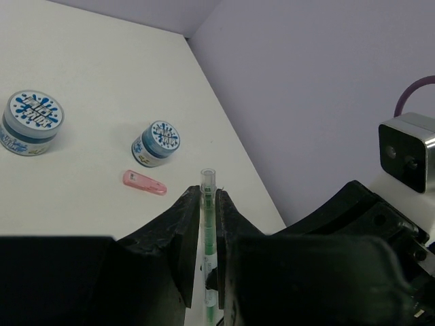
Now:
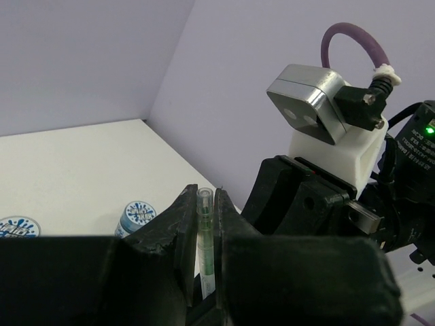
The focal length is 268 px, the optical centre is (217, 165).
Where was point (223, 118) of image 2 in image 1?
[272, 67]
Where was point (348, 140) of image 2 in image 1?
moved
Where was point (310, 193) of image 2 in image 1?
moved
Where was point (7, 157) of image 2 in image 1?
[39, 25]
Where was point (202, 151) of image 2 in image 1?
[235, 94]
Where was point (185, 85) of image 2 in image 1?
[243, 15]
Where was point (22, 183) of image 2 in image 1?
[51, 59]
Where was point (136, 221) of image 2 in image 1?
[159, 142]
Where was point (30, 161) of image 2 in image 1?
[63, 39]
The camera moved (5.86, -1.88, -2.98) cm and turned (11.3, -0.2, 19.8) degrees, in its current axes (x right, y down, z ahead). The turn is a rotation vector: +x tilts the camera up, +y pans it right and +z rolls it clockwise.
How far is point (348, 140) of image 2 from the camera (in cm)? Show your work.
In image 1: it moved, so can't triangulate
Depth by eye ≈ 14.6 cm
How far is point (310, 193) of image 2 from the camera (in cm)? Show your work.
In image 1: it moved, so can't triangulate
Depth by eye ≈ 14.2 cm
